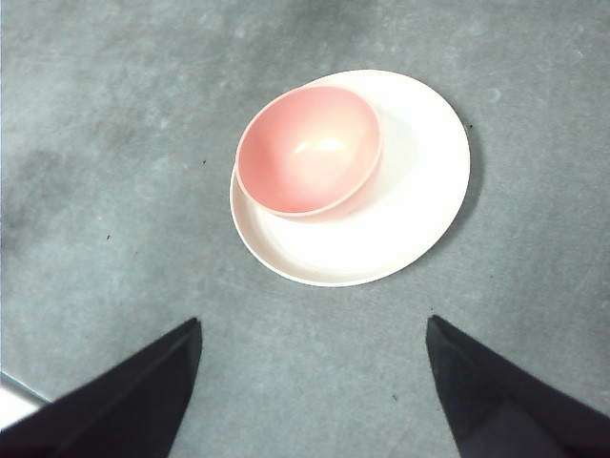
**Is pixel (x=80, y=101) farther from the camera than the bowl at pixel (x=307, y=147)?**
yes

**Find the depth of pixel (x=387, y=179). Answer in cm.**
about 36.3 centimeters

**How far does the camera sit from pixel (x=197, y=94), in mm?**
about 480 millimeters

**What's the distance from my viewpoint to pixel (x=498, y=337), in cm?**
about 29.4 centimeters

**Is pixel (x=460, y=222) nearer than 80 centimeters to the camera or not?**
yes

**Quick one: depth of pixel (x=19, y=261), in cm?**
about 45.9 centimeters

